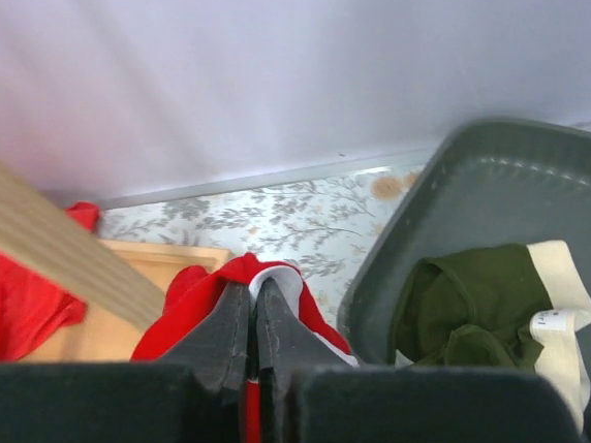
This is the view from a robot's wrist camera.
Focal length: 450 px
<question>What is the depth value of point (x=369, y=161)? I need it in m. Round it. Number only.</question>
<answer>0.65</answer>
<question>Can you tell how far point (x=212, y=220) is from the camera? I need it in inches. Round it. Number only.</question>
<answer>26</answer>
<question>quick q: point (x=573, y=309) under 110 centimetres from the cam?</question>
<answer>yep</answer>
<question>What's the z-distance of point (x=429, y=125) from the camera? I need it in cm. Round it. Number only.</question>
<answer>61</answer>
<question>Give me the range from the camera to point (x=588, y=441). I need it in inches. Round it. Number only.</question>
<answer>15</answer>
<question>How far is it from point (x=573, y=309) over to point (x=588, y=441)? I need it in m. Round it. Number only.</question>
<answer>0.12</answer>
